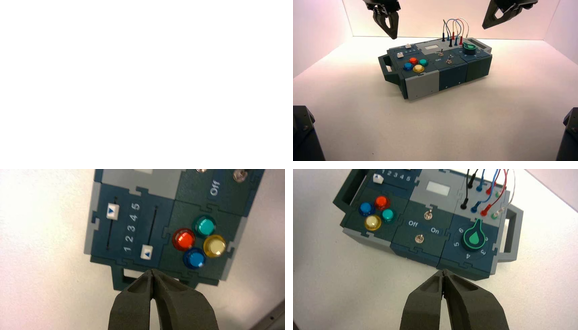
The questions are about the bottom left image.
Teleop here, how wide is the top slider at 111,211 so I can set the jaws? Answer in a sentence. Measured across, the top slider at 111,211 comes to 1.4 cm.
